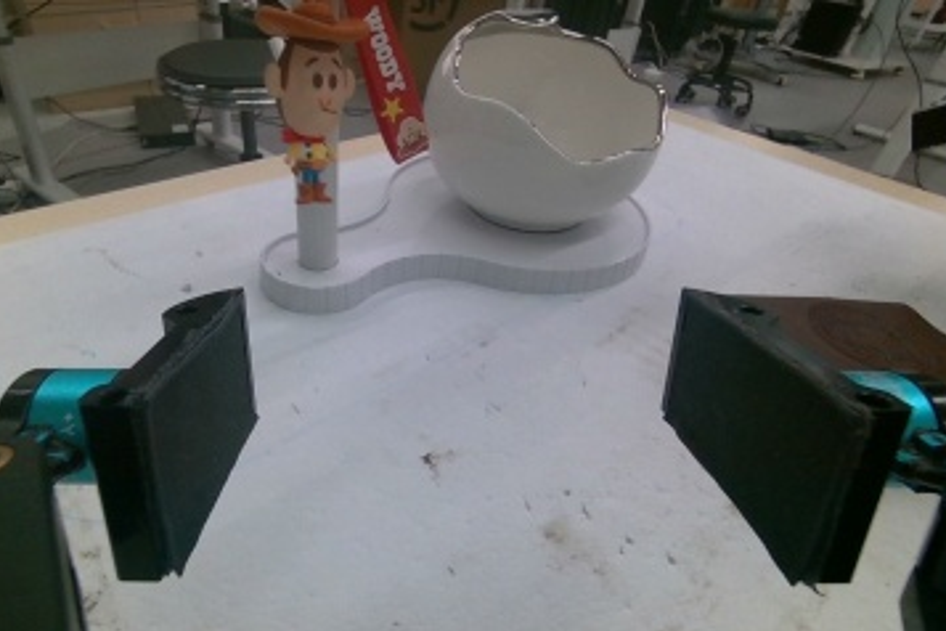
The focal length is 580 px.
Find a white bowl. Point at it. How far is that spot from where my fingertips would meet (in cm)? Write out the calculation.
Where the fingertips would meet: at (457, 356), depth ≈ 11.4 cm
White bowl: at (504, 141), depth ≈ 28.6 cm
Ahead = object depth - fingertip depth = 28.6 - 11.4 = 17.2 cm
Right of the fingertips ≈ 3.8 cm
Down from the fingertips ≈ -9.5 cm
Distance = √(ahead² + right² + down²) = √(17.2² + 3.8² + (-9.5)²) = 20.0 cm
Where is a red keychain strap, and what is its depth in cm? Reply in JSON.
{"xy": [390, 83], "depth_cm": 25.9}
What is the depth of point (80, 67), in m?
1.547
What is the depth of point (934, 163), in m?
2.508
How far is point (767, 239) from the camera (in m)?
0.392
